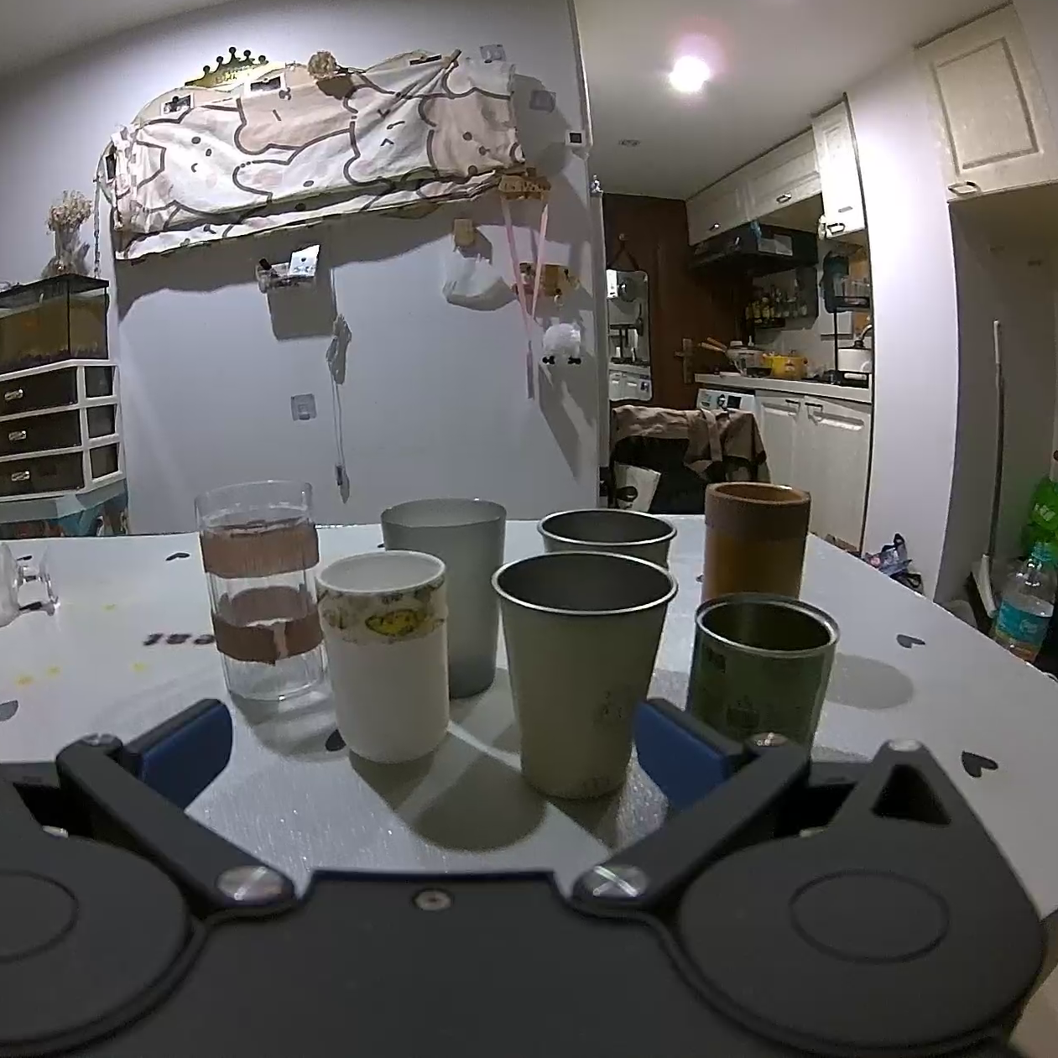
If the brown cup at pixel (753, 522) were pushed straight away from the white cup at pixel (381, 605), which way would it move from the camera's view, left or right?
right
After rotating the image 180 degrees, is the white cup at pixel (381, 605) on the right or left of the brown cup at pixel (753, 522)?
right
